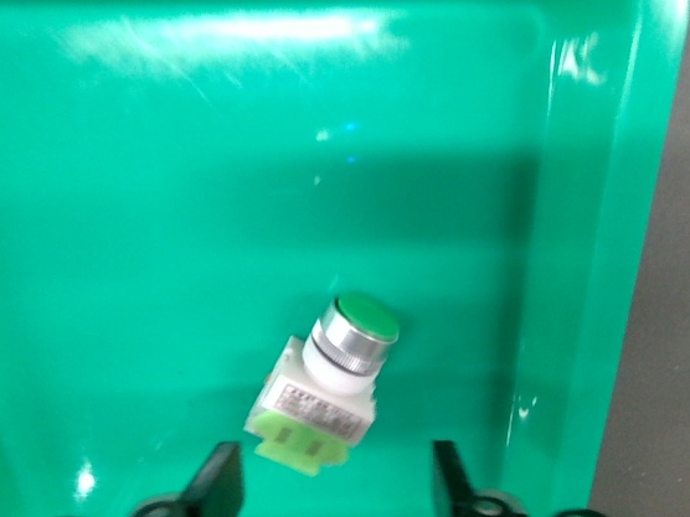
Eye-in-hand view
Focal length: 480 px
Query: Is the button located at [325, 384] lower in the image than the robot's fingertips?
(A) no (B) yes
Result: A
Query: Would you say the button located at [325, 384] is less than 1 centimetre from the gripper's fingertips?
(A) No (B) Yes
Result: A
